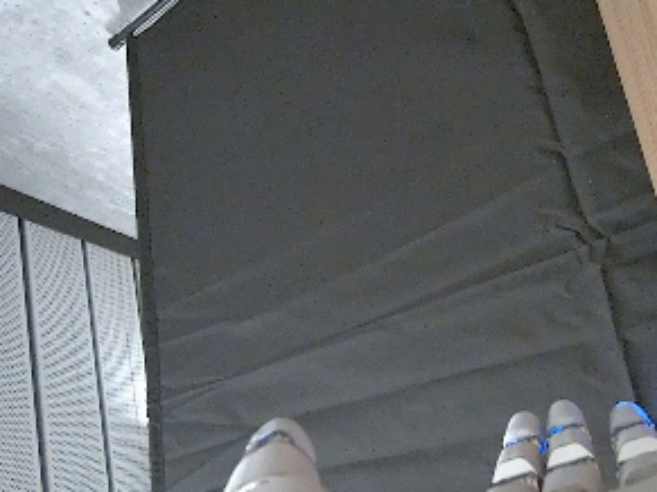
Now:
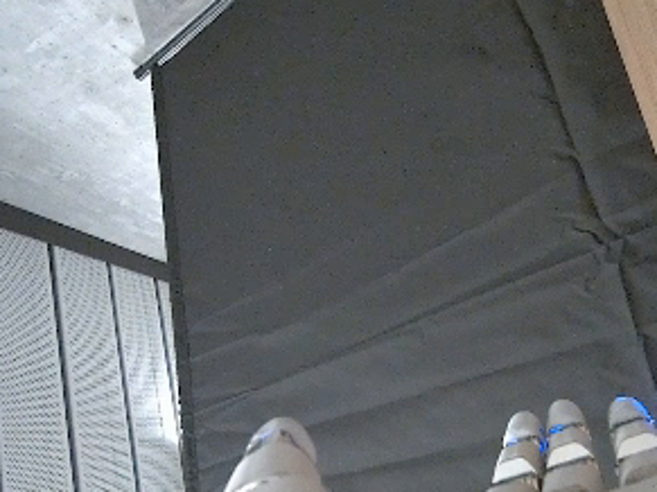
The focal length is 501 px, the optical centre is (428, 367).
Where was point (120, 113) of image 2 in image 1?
[94, 85]
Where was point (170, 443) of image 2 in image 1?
[141, 430]
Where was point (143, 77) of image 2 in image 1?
[118, 48]
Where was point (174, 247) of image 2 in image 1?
[145, 227]
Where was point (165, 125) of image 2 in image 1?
[139, 99]
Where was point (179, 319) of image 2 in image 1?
[148, 303]
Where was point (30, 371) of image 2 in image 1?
out of view
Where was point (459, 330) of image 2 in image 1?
[436, 327]
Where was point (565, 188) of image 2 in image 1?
[549, 183]
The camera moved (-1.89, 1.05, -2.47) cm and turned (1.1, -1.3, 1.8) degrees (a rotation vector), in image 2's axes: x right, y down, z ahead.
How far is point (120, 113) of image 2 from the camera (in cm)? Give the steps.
Match in image 1: (94, 85)
Lens distortion: small, but non-square pixels can throw off triangulation
Depth: about 123.2 cm
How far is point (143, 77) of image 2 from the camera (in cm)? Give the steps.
Match in image 1: (118, 48)
Lens distortion: small, but non-square pixels can throw off triangulation
Depth: about 111.7 cm
